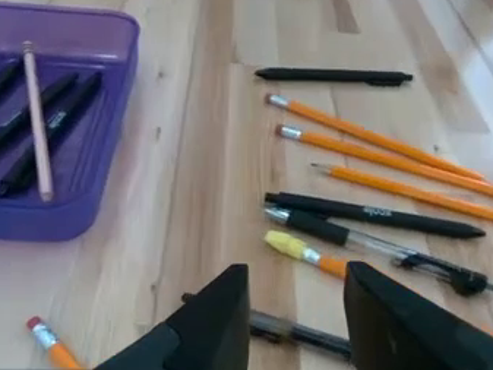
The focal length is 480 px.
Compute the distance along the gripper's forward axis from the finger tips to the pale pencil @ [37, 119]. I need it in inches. 8.7
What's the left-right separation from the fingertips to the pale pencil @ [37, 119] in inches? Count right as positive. -6.3
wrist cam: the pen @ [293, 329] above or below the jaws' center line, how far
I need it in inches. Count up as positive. -3.5
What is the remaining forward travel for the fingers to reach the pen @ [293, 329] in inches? 4.3
